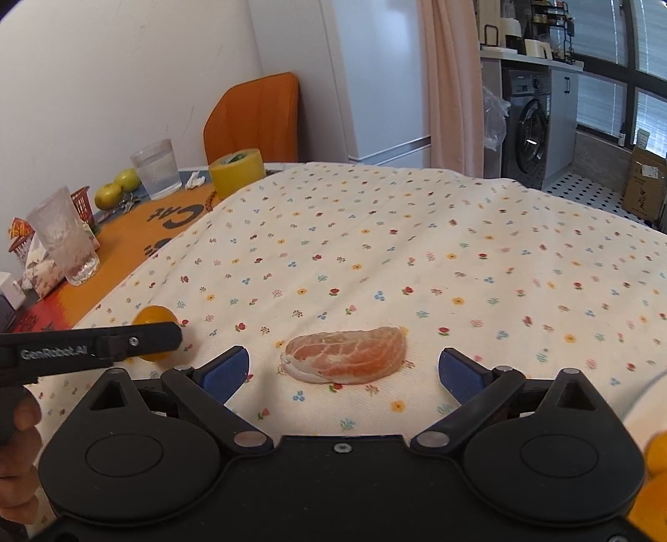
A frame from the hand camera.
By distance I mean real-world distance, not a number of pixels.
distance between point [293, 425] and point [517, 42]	2002 mm
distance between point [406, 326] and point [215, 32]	1277 mm
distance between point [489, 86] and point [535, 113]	428 mm
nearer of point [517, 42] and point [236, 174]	Point [236, 174]
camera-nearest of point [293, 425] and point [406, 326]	Point [293, 425]
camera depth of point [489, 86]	1076 mm
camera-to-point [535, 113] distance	1264 mm
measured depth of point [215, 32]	843 mm
